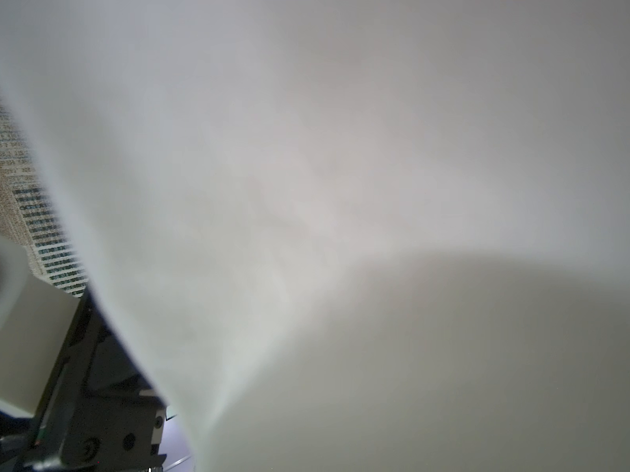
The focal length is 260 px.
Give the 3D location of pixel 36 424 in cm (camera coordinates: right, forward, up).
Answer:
(-11.5, 11.9, -7.3)

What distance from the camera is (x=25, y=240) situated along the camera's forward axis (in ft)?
1.920

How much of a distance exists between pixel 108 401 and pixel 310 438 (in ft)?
0.372

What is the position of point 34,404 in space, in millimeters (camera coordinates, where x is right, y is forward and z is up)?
(-120, 122, -67)

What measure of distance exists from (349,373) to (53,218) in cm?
74.6

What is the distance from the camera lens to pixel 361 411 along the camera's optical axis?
10.1 cm

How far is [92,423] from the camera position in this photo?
120mm

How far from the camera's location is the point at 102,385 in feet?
0.391

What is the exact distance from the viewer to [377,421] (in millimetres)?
97

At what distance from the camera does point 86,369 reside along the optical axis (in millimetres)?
124

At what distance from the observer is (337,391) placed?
11.4 centimetres

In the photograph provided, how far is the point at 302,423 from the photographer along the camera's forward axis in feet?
0.389

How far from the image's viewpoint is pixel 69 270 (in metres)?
0.634

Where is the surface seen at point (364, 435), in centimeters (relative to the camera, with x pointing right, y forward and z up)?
(1.2, 6.4, -4.5)
